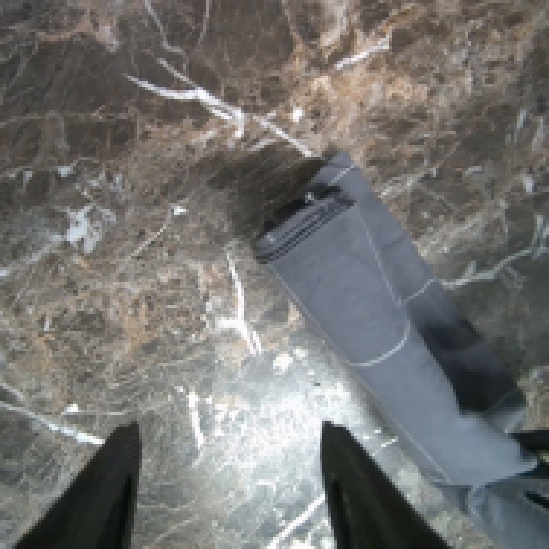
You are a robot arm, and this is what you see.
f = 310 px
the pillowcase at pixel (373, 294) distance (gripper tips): 4.1 inches
